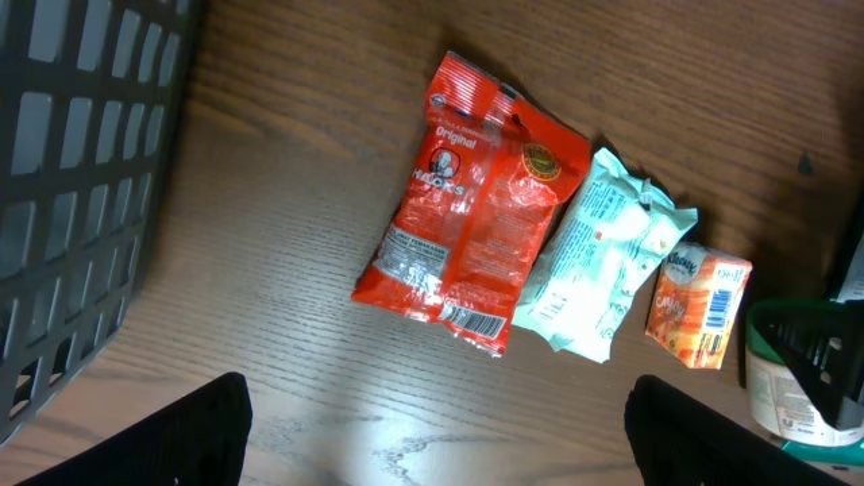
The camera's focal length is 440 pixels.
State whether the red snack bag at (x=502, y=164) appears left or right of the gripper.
Measured against the claw, the red snack bag at (x=502, y=164) lies right.
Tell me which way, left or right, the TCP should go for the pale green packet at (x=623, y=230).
Relative to my fingers, the pale green packet at (x=623, y=230) is on my right.
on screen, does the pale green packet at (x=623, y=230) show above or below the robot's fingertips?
In the image, the pale green packet at (x=623, y=230) is above the robot's fingertips.
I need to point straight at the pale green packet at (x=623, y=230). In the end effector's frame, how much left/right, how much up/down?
The sideways and vertical offset from the gripper's axis to the pale green packet at (x=623, y=230) is 4.8 in to the right and 1.8 in down.
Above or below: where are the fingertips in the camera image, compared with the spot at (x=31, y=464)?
The fingertips appear above the spot at (x=31, y=464) in the camera image.
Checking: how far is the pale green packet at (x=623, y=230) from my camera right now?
From the viewpoint of this photo, the pale green packet at (x=623, y=230) is 11.2 in away.
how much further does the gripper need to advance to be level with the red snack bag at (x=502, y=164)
Only counting the approach direction, the red snack bag at (x=502, y=164) is forward of the fingertip plane by 7.2 in.
